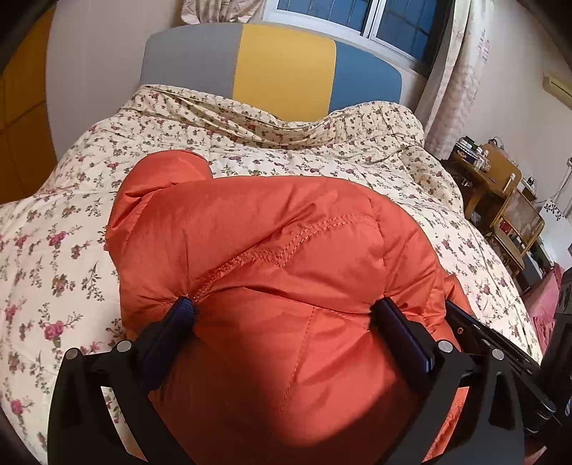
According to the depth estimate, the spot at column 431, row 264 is 4.3 inches from the camera.
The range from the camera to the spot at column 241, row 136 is 27.4 inches.
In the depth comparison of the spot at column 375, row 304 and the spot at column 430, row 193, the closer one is the spot at column 375, row 304.
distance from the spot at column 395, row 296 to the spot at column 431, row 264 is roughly 1.2 inches
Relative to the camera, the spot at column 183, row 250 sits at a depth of 3.9 inches.
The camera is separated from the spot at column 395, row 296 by 4.2 inches.
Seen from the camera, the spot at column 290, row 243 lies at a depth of 3.9 inches.
